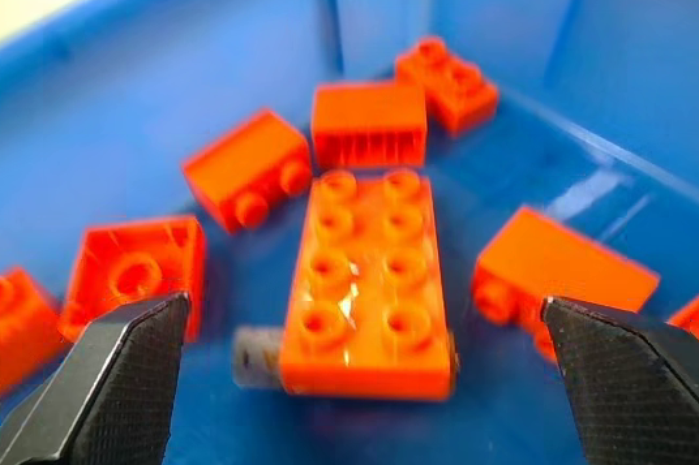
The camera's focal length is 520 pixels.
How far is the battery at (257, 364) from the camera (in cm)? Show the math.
True span: about 1.4 cm
Opposite edges: (257, 327), (257, 388)
Apparent span = 388 - 327 = 61 px
Depth = focal length * true span / apparent span = 520 * 1.4 / 61 = 11.9 cm
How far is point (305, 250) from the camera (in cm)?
12.0
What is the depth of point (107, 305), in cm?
12.5
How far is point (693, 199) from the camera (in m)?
0.13
